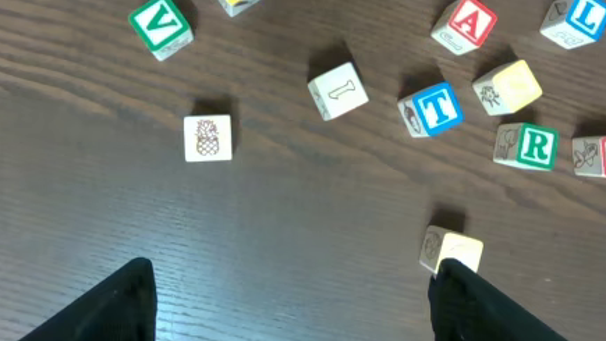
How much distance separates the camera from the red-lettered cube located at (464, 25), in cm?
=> 32 centimeters
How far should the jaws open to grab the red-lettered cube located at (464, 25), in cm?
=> 4 centimeters
